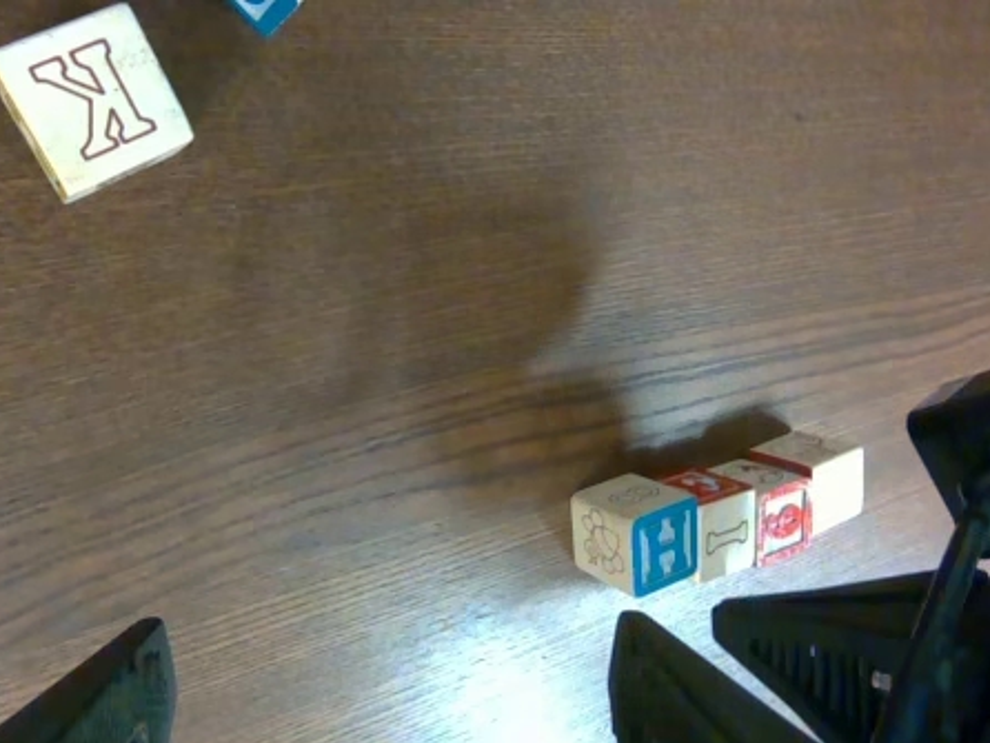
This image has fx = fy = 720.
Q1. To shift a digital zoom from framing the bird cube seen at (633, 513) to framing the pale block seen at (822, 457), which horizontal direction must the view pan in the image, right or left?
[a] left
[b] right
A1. b

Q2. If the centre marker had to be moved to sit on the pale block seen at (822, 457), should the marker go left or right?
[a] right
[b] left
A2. a

